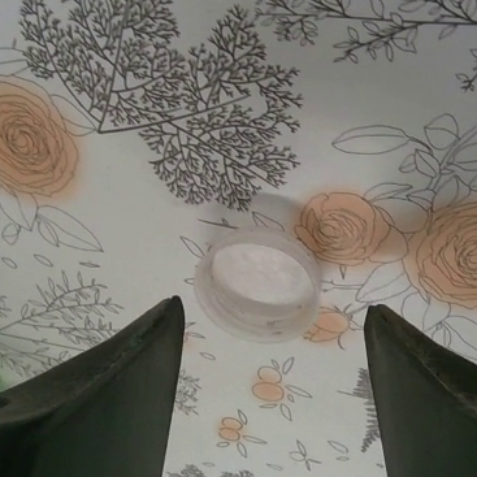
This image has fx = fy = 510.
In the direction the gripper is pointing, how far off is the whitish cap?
approximately 2.2 centimeters
